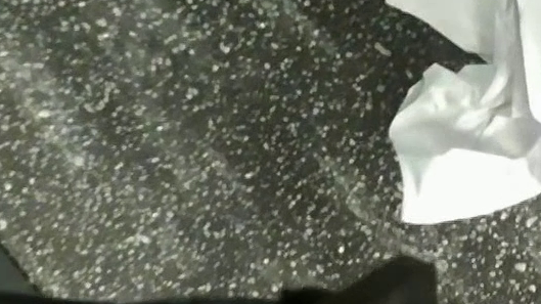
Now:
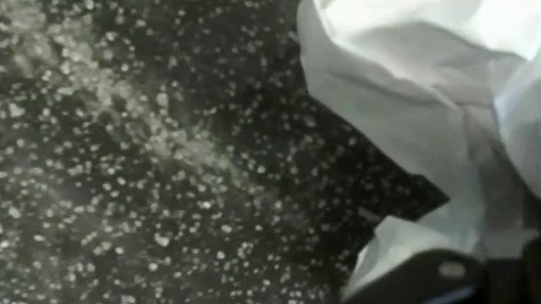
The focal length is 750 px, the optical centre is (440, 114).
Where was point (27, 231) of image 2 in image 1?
[124, 27]
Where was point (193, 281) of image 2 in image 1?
[244, 84]
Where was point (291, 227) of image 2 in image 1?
[323, 51]
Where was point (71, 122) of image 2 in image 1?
out of view
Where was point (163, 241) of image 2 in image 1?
[225, 49]
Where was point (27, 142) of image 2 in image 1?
out of view
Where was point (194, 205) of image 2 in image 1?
[253, 24]
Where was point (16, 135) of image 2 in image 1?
out of view
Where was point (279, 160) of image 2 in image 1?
out of view
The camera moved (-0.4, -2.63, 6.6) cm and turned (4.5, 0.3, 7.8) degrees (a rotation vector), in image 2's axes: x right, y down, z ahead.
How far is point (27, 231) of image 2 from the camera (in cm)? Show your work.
Same point in image 1: (124, 27)
Lens distortion: small
Without the rotation = (124, 27) rotated by (-4.5, -0.3, -7.8) degrees = (116, 130)
Shift in y = 130 - 231 = -101 px
Pixels from centre = 130 - 114 = 16 px
Depth = (focal length · move down - pixels from centre · move ahead) / shift = (750 · (-2.63) - 16 · 6.6) / (-101) = (-1972.5 - 105.6) / (-101) = -2078.1 / (-101) = 20.6 cm
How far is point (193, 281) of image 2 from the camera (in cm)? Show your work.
Same point in image 1: (244, 84)
Lens distortion: small
Without the rotation = (244, 84) rotated by (-4.5, -0.3, -7.8) degrees = (241, 170)
Shift in y = 170 - 281 = -111 px
Pixels from centre = 170 - 114 = 56 px
Depth = (focal length · move down - pixels from centre · move ahead) / shift = (750 · (-2.63) - 56 · 6.6) / (-111) = (-1972.5 - 369.6) / (-111) = -2342.1 / (-111) = 21.1 cm
